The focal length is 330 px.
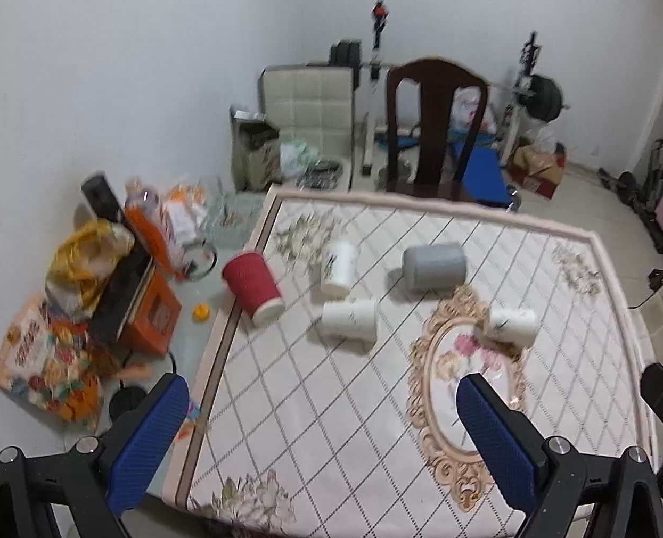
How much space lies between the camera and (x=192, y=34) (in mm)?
661

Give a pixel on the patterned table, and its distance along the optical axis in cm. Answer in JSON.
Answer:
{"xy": [371, 452], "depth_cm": 40.3}

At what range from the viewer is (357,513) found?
34.6 centimetres

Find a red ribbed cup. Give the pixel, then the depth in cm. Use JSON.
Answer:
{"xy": [253, 288], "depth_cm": 50.7}

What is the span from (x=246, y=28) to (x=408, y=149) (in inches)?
60.18

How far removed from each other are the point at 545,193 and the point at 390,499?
2250mm

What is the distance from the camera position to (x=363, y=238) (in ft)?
2.169

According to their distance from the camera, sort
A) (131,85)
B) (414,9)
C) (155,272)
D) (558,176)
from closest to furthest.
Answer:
(155,272)
(131,85)
(414,9)
(558,176)

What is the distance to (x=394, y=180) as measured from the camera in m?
1.332

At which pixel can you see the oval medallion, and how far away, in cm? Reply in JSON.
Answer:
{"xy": [448, 394], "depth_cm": 45.5}

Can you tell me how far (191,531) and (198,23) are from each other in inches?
49.24

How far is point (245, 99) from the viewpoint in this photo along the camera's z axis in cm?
110.9

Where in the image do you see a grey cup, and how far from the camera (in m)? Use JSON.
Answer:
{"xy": [434, 266], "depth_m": 0.524}

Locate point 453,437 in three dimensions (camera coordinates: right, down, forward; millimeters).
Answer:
(182, 245, 411)

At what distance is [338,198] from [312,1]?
5.595 ft

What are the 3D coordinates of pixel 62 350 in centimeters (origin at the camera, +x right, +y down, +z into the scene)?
(-41.6, 12.4, 36.7)

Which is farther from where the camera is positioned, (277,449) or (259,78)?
(259,78)

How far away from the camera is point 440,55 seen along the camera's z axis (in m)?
1.723

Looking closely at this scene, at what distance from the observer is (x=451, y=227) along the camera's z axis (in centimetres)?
68.2

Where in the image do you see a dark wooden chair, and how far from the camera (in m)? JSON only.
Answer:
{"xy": [435, 127], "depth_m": 1.141}

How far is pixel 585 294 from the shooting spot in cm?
56.3

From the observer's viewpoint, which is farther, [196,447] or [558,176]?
[558,176]
